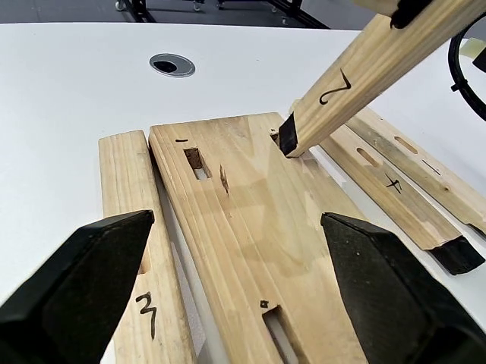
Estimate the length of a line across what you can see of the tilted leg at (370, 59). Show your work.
True size ≈ 4.1 cm
Edge pixels: (354, 38), (390, 85)
Size in the image = √((390 − 354)² + (85 − 38)²) = 59 px
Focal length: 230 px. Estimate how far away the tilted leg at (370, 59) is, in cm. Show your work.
Distance = focal length × true size ÷ size in the image = 230 × 4.1 ÷ 59 = 16.0 cm
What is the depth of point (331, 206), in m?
0.188
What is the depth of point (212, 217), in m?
0.160
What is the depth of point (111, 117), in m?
0.232
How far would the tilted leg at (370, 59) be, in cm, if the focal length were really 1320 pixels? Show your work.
Distance = focal length × true size ÷ size in the image = 1320 × 4.1 ÷ 59 = 91.7 cm
